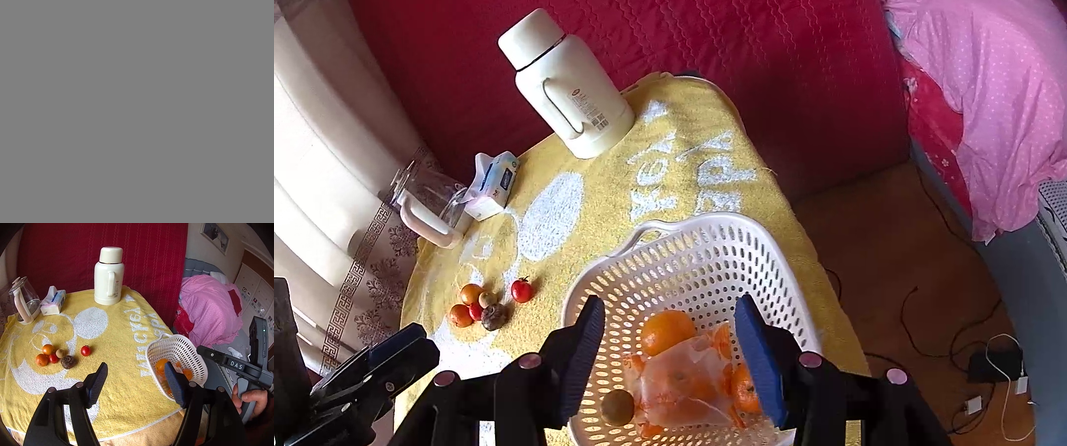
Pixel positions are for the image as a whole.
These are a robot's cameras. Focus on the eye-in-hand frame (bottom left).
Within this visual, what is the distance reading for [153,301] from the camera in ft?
3.501

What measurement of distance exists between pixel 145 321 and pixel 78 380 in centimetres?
31.4

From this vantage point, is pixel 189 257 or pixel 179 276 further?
pixel 189 257

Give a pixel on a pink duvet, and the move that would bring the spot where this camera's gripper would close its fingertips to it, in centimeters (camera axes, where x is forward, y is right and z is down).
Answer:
(209, 308), offset (73.6, 75.2, -31.5)

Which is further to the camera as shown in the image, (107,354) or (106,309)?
(106,309)

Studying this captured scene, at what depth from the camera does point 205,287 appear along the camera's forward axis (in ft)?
3.310

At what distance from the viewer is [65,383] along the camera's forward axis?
0.213 m

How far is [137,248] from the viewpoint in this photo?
70.2 centimetres

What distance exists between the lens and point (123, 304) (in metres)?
0.458

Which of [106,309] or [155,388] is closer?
[155,388]

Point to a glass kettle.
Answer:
(23, 300)

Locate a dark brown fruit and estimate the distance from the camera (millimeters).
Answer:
[68,360], 236 millimeters

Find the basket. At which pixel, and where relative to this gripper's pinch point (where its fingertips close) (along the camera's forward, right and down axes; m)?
(171,346), offset (0.190, 0.113, -0.002)

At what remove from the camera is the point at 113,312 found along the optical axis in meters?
0.407

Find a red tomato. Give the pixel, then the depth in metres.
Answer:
(53, 358), 0.225 metres

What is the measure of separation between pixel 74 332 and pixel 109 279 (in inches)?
8.61

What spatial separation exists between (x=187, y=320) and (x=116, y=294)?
101.9 cm

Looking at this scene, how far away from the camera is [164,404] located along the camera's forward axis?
0.232 metres

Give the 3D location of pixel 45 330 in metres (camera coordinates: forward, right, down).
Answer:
(0.282, -0.334, -0.022)

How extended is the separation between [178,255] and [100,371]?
4.174 ft

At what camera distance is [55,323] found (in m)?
0.314

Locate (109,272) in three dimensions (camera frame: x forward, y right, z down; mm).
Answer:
(317, -92, -227)

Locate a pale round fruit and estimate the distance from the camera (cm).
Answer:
[60,353], 24.0 cm
